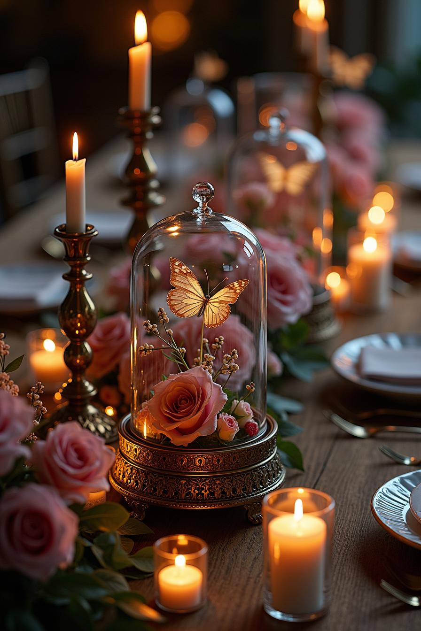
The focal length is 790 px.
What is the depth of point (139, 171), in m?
1.42
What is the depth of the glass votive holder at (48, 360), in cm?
143.0
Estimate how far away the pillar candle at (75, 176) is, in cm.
103.2
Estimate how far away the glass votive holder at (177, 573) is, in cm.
82.2
